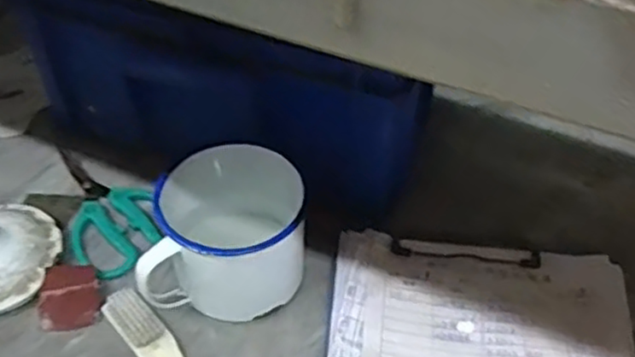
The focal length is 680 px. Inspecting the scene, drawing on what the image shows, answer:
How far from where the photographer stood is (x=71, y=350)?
495 mm

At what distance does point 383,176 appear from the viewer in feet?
1.787

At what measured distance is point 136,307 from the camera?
1.643 feet

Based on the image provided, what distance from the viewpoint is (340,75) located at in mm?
470

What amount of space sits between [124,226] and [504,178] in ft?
1.112

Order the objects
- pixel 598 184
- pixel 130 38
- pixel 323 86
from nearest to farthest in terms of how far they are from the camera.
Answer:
pixel 323 86 → pixel 130 38 → pixel 598 184

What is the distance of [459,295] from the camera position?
1.698 ft

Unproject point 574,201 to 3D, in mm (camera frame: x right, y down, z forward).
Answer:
(229, 21, 600)

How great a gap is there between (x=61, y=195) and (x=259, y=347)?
0.795 feet

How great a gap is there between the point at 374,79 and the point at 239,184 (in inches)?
5.29

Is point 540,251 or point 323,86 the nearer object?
point 323,86

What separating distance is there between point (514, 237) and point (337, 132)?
0.182 m

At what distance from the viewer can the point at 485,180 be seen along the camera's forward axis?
60.7cm

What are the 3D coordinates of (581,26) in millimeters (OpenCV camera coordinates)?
(47, -27, 121)

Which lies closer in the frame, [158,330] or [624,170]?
[158,330]

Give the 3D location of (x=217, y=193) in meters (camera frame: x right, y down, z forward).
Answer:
(-0.078, 0.012, 0.526)

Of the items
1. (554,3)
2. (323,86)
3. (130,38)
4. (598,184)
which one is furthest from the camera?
(598,184)

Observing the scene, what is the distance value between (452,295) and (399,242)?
0.204ft

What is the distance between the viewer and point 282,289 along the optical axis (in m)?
0.513

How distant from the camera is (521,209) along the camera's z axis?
589 mm

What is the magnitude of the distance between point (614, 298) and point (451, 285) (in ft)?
0.399

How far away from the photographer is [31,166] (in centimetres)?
62.2
